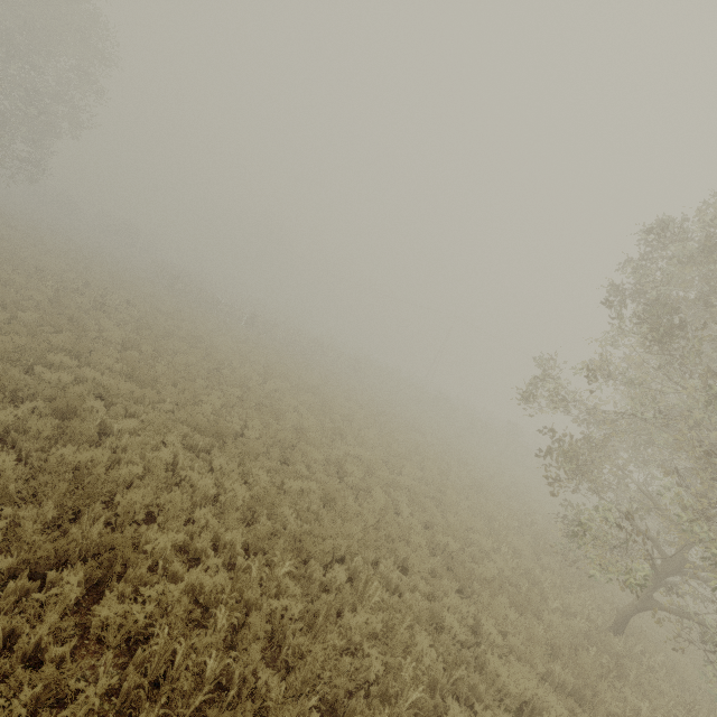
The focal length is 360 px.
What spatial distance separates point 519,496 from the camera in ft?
60.0

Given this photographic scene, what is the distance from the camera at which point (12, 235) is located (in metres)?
22.5

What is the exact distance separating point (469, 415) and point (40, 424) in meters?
33.1

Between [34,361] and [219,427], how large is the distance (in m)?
5.05

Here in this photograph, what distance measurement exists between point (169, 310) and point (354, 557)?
1965cm

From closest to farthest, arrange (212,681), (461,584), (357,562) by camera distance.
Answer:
(212,681) → (357,562) → (461,584)

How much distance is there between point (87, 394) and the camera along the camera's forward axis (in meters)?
8.59

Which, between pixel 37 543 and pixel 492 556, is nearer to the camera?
pixel 37 543

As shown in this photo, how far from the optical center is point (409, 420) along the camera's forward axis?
23.9 m

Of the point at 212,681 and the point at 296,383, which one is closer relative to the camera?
the point at 212,681

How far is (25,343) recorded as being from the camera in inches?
388

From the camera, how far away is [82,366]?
10.7 m

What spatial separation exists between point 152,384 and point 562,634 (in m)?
13.1

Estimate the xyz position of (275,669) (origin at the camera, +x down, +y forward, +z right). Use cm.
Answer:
(436, 503, -117)

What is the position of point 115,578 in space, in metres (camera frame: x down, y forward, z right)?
(3.01, 4.91, -3.32)

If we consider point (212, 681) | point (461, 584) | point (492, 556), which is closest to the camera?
point (212, 681)

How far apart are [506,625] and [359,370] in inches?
1125

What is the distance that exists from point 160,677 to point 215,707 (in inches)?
37.2

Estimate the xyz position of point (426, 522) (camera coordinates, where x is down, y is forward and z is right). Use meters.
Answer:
(5.22, 11.40, 2.16)

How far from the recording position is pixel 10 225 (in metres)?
25.4

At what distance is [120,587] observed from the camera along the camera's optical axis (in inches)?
190

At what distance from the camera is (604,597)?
11281 millimetres

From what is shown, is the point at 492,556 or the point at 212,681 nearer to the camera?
the point at 212,681
